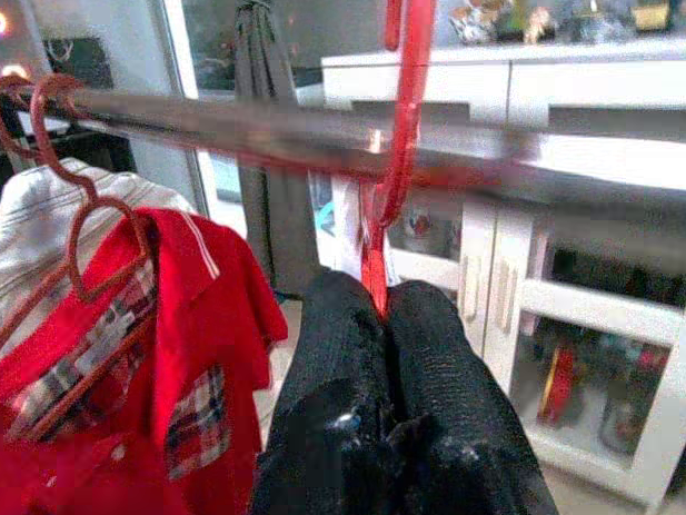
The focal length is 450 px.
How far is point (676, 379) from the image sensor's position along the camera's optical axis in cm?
75.4

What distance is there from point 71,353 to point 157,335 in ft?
0.201

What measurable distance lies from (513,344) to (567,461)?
0.959 ft

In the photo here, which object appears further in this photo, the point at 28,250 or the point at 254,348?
the point at 254,348

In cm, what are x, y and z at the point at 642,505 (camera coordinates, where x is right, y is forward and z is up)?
(60.3, 91.7, -50.0)

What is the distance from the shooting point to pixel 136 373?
355 mm

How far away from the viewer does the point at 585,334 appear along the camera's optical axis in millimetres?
880

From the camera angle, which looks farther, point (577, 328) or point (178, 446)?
point (577, 328)

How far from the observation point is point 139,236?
35.7 cm

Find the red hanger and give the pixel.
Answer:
(399, 134)

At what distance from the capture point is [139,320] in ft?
1.178

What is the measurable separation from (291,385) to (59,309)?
320mm

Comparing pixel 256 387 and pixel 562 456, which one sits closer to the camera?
pixel 256 387

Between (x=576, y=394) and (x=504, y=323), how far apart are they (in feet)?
1.038

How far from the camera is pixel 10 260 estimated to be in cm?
34.0

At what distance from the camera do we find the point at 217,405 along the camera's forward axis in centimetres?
41.5

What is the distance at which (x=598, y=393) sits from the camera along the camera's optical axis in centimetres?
100.1

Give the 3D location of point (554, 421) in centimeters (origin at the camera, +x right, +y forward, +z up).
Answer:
(46.2, 98.7, -35.8)
